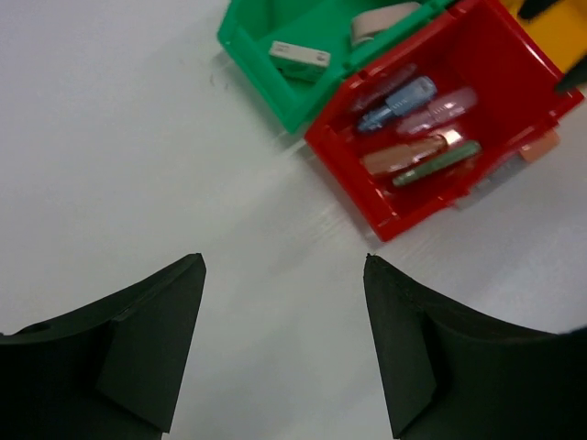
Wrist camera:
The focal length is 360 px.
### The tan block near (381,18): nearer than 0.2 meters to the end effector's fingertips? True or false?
false

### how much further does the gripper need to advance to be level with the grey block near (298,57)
approx. 0.241 meters

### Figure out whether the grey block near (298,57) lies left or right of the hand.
right

